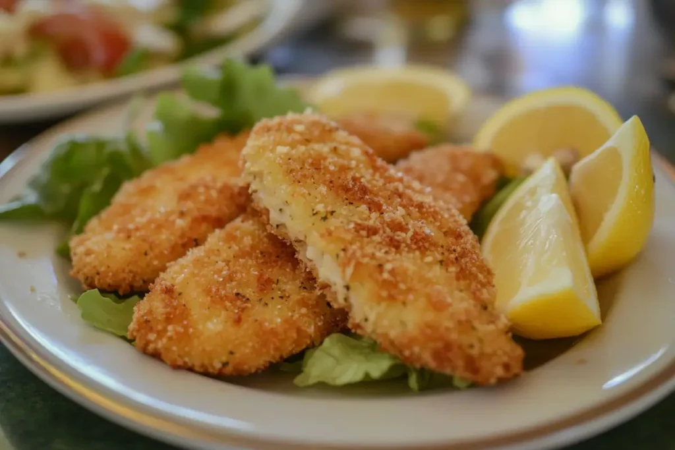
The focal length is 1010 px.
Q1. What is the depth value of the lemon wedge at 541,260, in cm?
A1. about 30.7 centimeters

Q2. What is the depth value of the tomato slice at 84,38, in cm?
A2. about 55.3 centimeters

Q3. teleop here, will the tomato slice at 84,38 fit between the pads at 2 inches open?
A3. yes

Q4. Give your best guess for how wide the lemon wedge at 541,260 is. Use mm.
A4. about 28 millimeters

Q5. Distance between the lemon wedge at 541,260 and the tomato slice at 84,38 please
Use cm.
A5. about 33.7 centimeters

